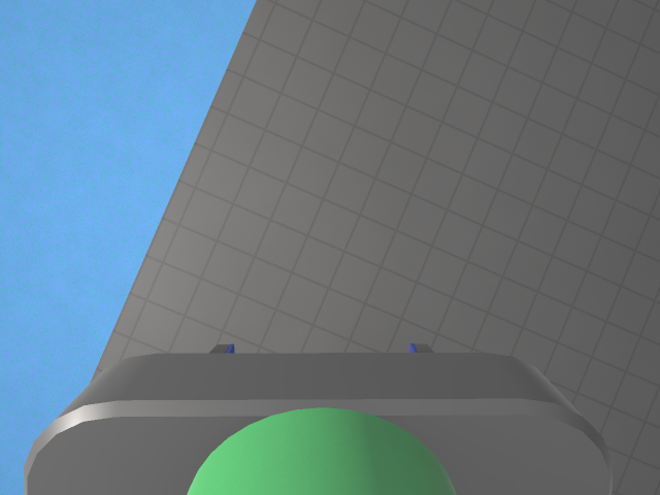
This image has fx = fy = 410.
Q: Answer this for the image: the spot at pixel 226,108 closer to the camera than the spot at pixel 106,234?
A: Yep
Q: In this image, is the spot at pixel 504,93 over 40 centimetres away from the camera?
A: Nope
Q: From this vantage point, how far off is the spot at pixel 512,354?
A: 23.6 centimetres
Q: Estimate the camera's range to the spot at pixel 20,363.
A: 104.5 centimetres
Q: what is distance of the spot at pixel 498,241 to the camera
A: 23.5 centimetres
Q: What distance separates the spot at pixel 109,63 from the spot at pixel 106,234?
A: 44.5 centimetres
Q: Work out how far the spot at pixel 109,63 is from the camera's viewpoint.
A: 105.6 centimetres
